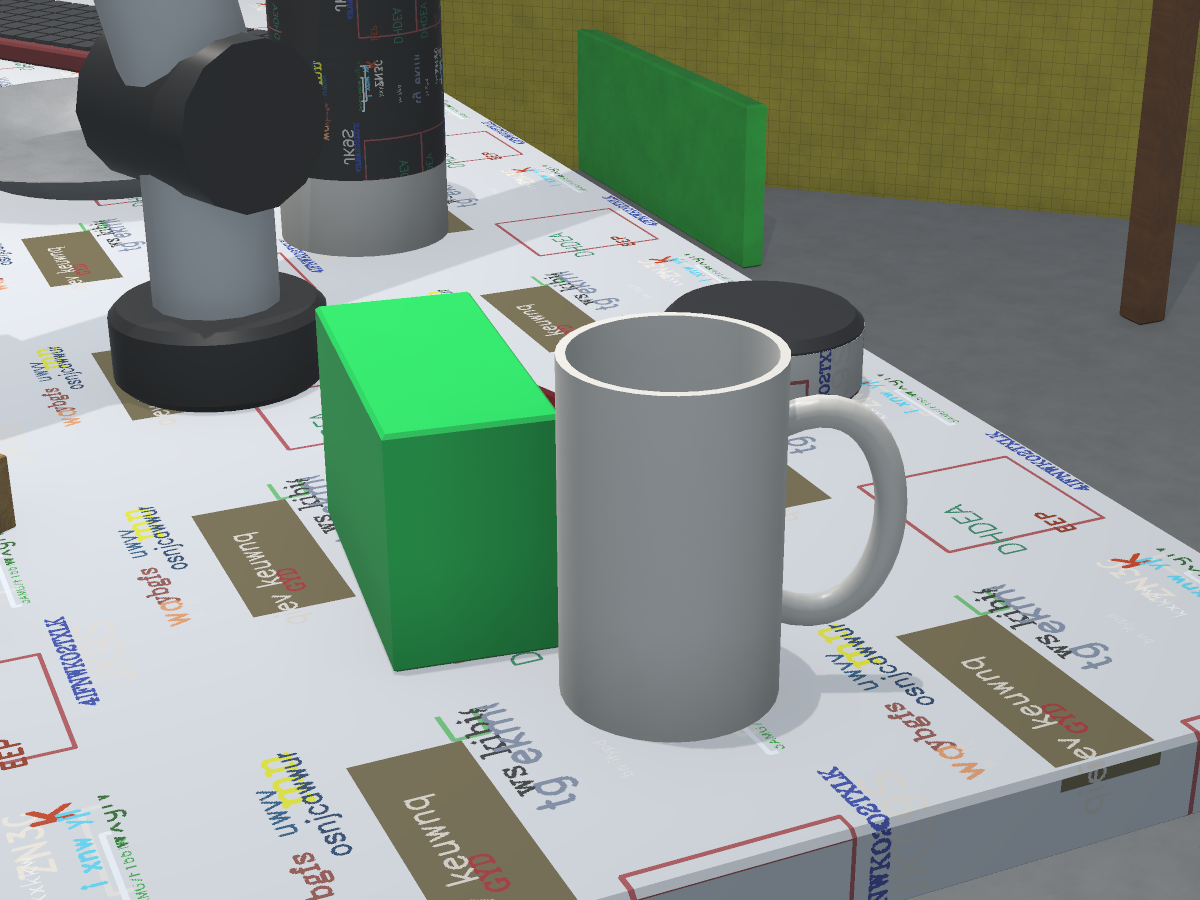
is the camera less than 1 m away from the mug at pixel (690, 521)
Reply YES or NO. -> YES.
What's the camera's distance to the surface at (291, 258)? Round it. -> 1.01 m.
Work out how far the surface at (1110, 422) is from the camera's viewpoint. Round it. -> 2.58 m.
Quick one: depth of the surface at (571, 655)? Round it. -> 0.59 m.
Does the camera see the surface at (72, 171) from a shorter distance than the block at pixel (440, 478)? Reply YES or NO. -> NO.
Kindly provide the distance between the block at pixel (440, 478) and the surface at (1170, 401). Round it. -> 2.21 m.
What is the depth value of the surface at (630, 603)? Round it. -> 0.57 m.
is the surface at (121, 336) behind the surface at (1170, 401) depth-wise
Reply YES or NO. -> NO.
